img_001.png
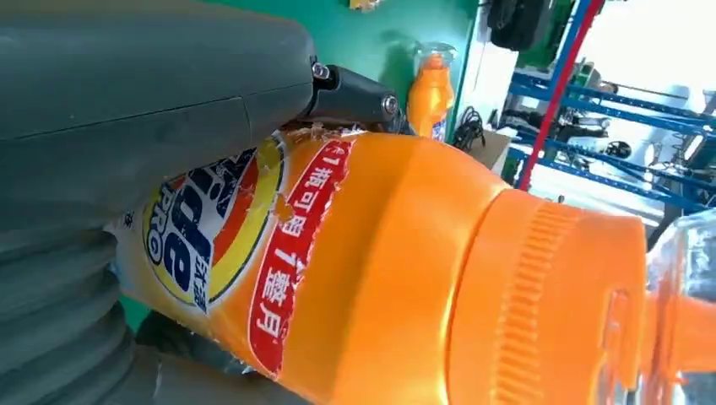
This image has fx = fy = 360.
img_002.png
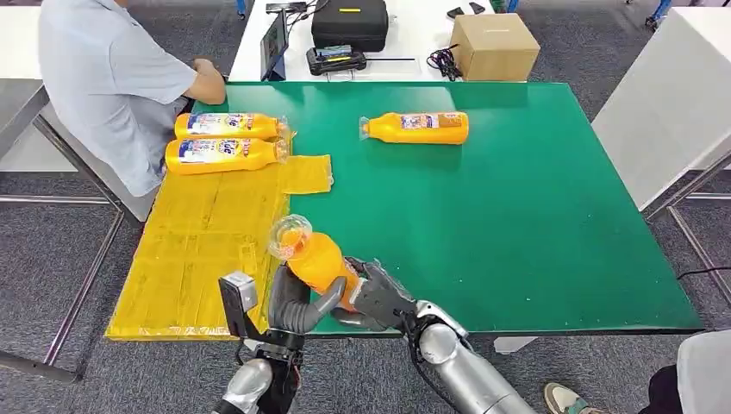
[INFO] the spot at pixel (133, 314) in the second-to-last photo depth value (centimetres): 30
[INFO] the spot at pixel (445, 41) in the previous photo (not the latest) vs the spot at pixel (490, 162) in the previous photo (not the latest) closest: spot at pixel (445, 41) in the previous photo (not the latest)
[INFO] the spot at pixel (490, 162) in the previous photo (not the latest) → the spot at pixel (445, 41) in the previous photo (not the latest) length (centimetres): 37
